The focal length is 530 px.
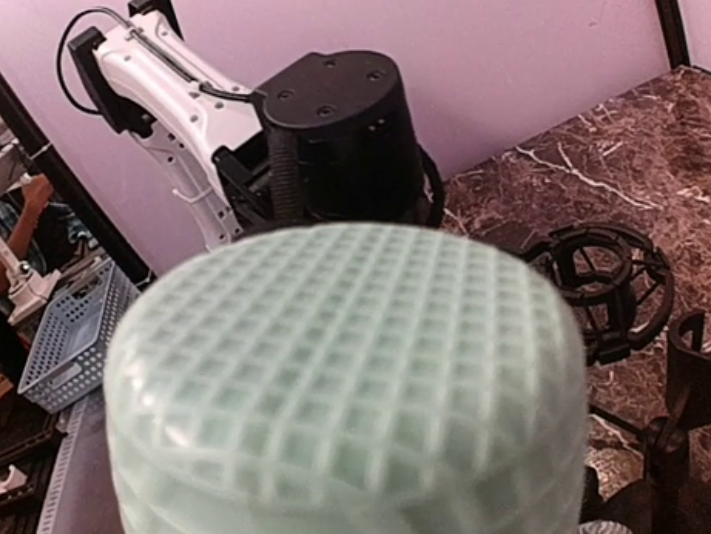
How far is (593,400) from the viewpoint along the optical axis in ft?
1.354

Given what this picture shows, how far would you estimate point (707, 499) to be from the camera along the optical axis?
0.287m

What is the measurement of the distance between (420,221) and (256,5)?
22.72 inches

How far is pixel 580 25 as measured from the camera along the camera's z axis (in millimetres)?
741

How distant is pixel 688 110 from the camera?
0.639m

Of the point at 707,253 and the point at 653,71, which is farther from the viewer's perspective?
the point at 653,71

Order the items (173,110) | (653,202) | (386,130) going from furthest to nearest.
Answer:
(653,202), (173,110), (386,130)

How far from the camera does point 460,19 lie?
2.354ft

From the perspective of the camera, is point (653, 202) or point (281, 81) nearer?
point (281, 81)

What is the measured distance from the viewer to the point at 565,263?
0.973ft

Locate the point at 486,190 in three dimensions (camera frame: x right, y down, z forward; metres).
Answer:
(0.185, -0.108, 0.725)

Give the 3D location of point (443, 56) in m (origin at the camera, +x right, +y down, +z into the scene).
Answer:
(0.132, -0.317, 0.746)

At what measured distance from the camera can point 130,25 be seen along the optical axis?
34.8cm

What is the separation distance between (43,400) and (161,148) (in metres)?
0.594

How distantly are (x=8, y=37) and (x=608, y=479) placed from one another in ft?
2.986

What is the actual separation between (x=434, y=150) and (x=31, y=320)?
112.3 cm

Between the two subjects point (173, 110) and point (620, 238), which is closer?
point (620, 238)

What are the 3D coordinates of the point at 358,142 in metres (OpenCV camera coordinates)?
(0.001, -0.046, 0.192)

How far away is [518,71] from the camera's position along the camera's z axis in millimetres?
771

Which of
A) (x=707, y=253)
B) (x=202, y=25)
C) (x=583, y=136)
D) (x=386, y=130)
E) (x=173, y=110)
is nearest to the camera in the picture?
(x=386, y=130)

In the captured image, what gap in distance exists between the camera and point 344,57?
206 millimetres

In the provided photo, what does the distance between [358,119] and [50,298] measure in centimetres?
133.6

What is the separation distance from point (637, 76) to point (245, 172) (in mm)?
812
